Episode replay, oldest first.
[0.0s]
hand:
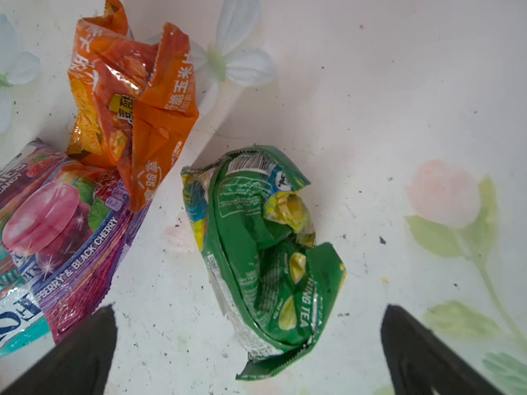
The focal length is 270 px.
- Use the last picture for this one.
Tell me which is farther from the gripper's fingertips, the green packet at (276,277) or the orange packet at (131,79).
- the orange packet
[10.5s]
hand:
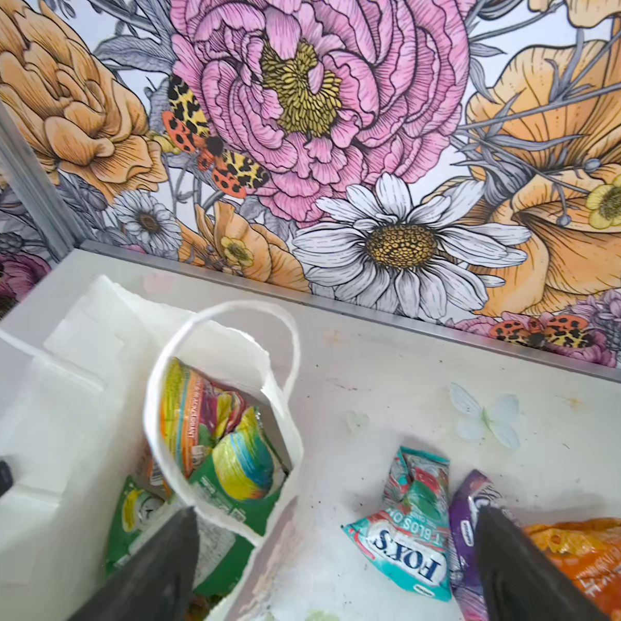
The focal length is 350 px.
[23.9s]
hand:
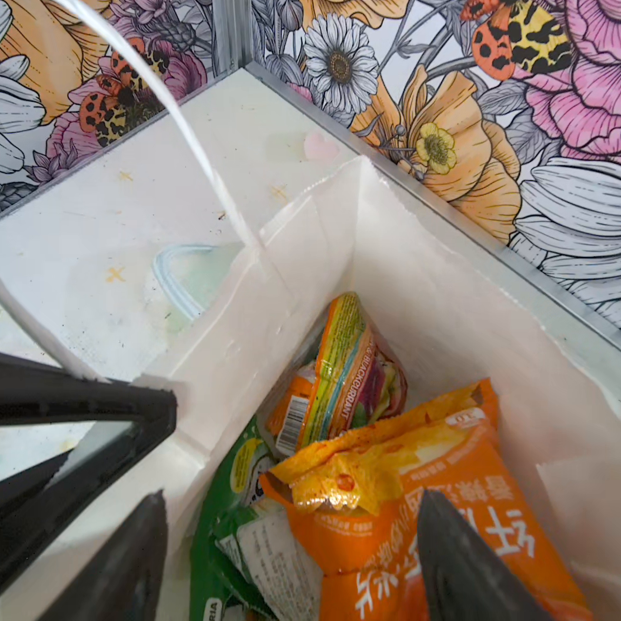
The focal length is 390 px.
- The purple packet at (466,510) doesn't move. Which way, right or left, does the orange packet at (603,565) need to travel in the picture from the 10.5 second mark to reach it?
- left
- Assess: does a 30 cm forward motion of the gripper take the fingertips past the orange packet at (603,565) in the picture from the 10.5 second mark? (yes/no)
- yes
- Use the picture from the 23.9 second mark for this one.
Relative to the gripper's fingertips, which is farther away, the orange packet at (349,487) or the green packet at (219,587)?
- the green packet
